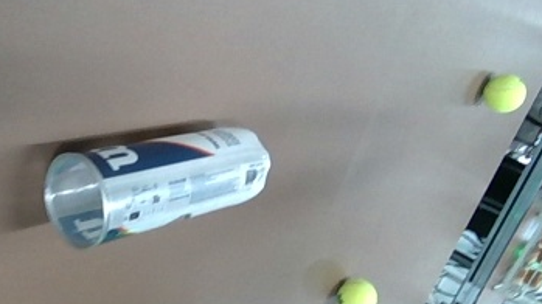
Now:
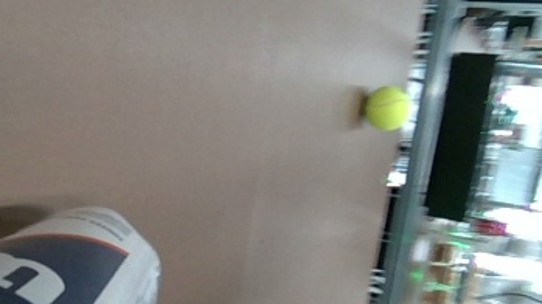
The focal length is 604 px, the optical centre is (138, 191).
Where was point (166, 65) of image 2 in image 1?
[318, 45]
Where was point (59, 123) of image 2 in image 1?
[249, 73]
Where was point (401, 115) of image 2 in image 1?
[517, 102]
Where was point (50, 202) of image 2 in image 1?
[234, 114]
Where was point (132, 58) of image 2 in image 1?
[298, 40]
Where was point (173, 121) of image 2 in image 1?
[314, 80]
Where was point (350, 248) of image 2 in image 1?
[442, 201]
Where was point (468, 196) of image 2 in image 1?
out of view
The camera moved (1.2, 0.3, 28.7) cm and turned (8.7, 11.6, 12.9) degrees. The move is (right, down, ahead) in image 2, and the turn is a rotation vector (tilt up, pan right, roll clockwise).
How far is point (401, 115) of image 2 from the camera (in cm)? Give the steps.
Match in image 1: (517, 102)
Lens distortion: small
Corrected for the turn = (517, 102) rotated by (-8.7, -11.6, -12.9) degrees = (344, 137)
Shift in x = 344 - 401 = -57 px
Pixels from centre = 344 - 138 = 206 px
Depth = (focal length * move right - pixels from centre * move ahead) / shift = (604 * 1.2 - 206 * 28.7) / (-57) = (724.8 - 5912.2) / (-57) = -5187.4 / (-57) = 91.0 cm
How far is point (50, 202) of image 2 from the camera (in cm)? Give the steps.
Match in image 1: (234, 114)
Lens distortion: small
Corrected for the turn = (234, 114) rotated by (-8.7, -11.6, -12.9) degrees = (102, 200)
Shift in x = 102 - 50 = 52 px
Pixels from centre = 102 - 138 = -36 px
Depth = (focal length * move right - pixels from centre * move ahead) / shift = (604 * 1.2 - (-36) * 28.7) / 52 = (724.8 - (-1033.2)) / 52 = 1758 / 52 = 33.8 cm
